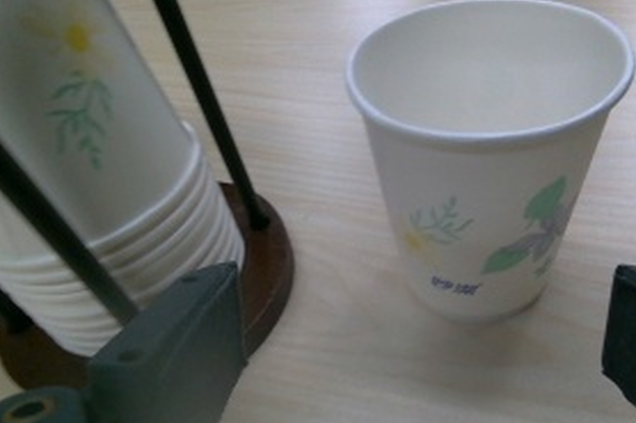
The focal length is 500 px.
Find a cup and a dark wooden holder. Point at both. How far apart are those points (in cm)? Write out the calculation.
Cup: at (488, 81), depth ≈ 15.5 cm
Dark wooden holder: at (42, 364), depth ≈ 16.0 cm
Offset in the image plane ≈ 16.9 cm
Depth offset = 16.0 - 15.5 = 0.5 cm
Distance = sqrt(offset in the image plane^2 + depth offset^2) = sqrt(16.9^2 + 0.5^2) = 16.9 cm
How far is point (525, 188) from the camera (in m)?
0.113
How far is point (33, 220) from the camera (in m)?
0.106
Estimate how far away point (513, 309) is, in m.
0.161
